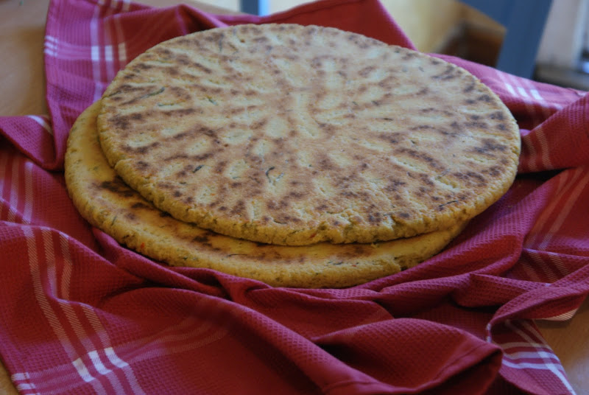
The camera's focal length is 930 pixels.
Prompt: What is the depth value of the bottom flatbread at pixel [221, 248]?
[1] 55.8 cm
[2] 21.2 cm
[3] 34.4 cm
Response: [1] 55.8 cm

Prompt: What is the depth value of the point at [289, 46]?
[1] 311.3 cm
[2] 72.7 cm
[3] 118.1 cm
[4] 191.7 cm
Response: [2] 72.7 cm

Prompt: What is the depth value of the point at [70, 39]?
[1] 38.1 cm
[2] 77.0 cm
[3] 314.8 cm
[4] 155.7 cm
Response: [2] 77.0 cm

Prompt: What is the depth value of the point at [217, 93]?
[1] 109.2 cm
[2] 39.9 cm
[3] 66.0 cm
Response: [3] 66.0 cm

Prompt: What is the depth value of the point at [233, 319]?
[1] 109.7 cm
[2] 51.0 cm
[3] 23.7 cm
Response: [2] 51.0 cm

